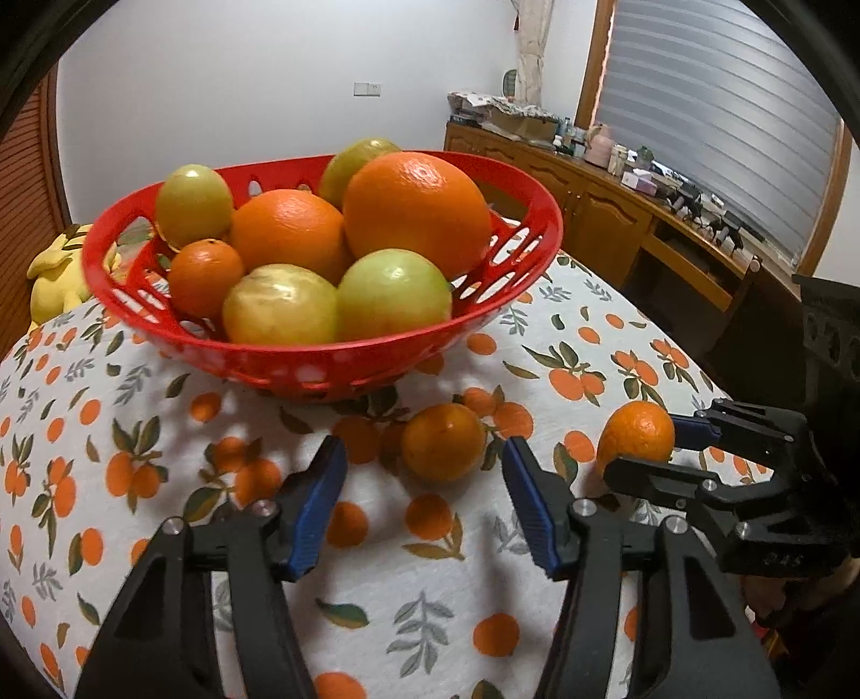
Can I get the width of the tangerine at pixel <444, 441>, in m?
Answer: 0.038 meters
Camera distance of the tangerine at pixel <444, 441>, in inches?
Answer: 5.1 inches
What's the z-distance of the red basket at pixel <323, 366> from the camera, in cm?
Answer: 8.5 centimeters
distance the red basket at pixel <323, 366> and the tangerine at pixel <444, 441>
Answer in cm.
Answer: 6.4 centimeters
